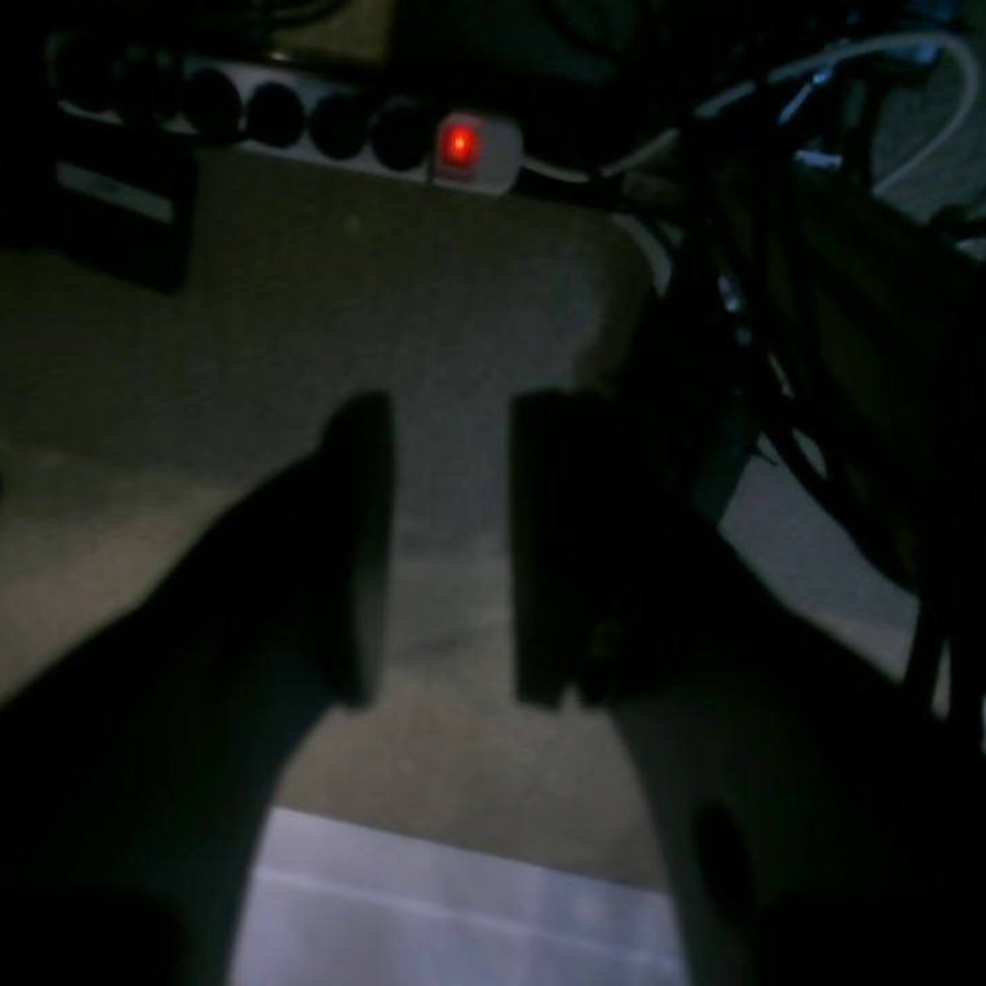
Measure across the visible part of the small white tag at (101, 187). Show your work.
Real span ~ 8.4 cm
Edges: (58, 172), (173, 213)
Span in pixels = sqrt((173 - 58)**2 + (213 - 172)**2) = 122 px
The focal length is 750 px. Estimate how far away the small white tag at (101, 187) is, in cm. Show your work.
Distance = focal length * real span / span in pixels = 750 * 8.4 / 122 = 51.6 cm
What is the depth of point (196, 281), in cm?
58.9
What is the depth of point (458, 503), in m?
0.681
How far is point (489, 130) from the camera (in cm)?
43.5
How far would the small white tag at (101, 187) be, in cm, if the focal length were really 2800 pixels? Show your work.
Distance = focal length * real span / span in pixels = 2800 * 8.4 / 122 = 192.8 cm
